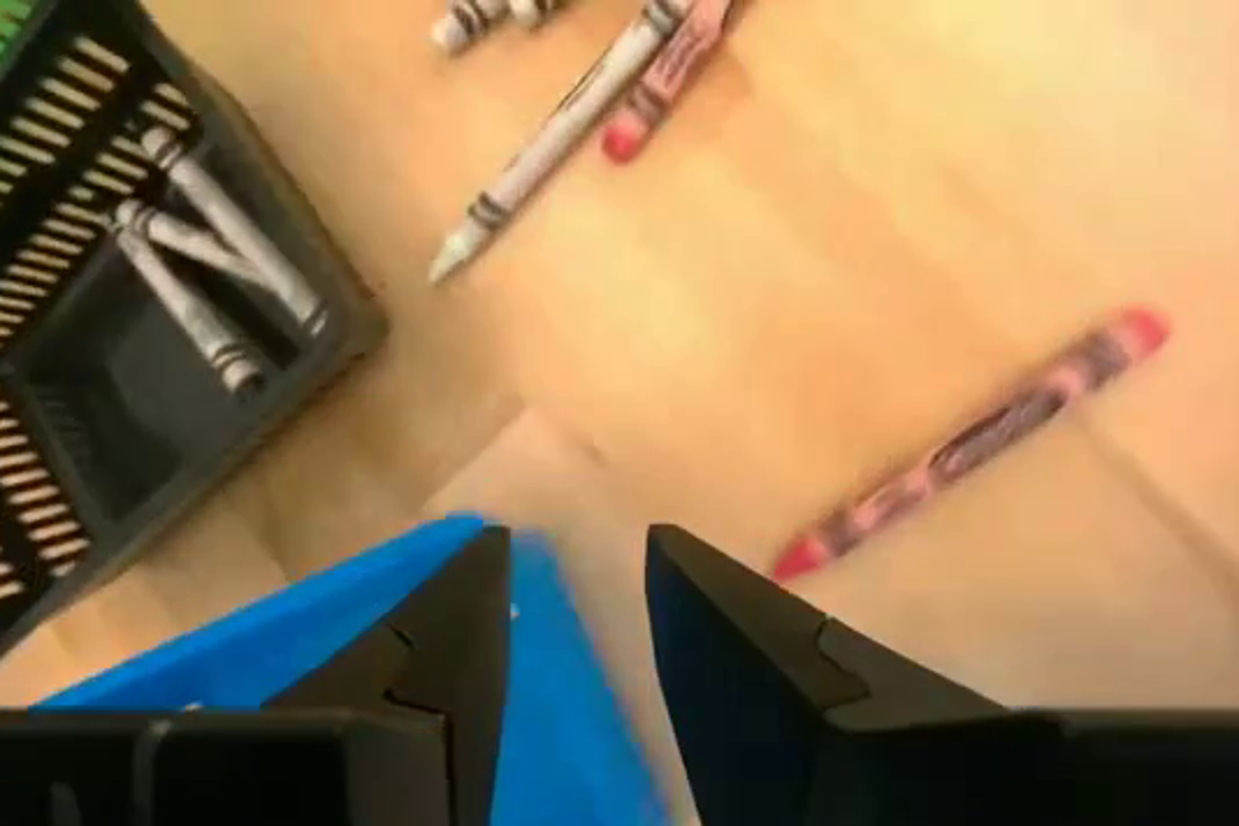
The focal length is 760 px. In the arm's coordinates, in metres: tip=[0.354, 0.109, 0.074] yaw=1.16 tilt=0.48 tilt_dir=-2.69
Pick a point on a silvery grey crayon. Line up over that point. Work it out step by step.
Silvery grey crayon: pixel (191, 177)
Going straight down, the gripper lands at: (681, 483)
Offset right in the image ≈ -0.123 m
Offset up in the image ≈ 0.076 m
Image right, in the arm's axes = (cos(yaw), sin(yaw)) = (cos(1.16), sin(1.16)) = (0.399, 0.917)
Image up, in the arm's axes = (-sin(yaw), cos(yaw)) = (-0.917, 0.399)
Move = offset right × image right + offset up × image up = -0.123 × (0.399, 0.917) + 0.076 × (-0.917, 0.399) = (-0.119, -0.082) m
Target = tip + move = (0.354, 0.109) + (-0.119, -0.082) = (0.235, 0.027) m
Distance to move = √((-0.119)² + (-0.082)²) = 0.145 m
Lined up to begin with (within 0.02 m)? 0.145 ≥ 0.02, so no
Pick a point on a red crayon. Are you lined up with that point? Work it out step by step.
Red crayon: pixel (1131, 337)
Going straight down, the gripper lands at: (681, 483)
Offset right in the image ≈ 0.088 m
Offset up in the image ≈ 0.033 m
Image right, in the arm's axes = (cos(yaw), sin(yaw)) = (cos(1.16), sin(1.16)) = (0.399, 0.917)
Image up, in the arm's axes = (-sin(yaw), cos(yaw)) = (-0.917, 0.399)
Move = offset right × image right + offset up × image up = 0.088 × (0.399, 0.917) + 0.033 × (-0.917, 0.399) = (0.005, 0.094) m
Target = tip + move = (0.354, 0.109) + (0.005, 0.094) = (0.359, 0.203) m
Distance to move = √(0.005² + 0.094²) = 0.094 m
Lined up (within 0.02 m)? 0.094 ≥ 0.02, so no
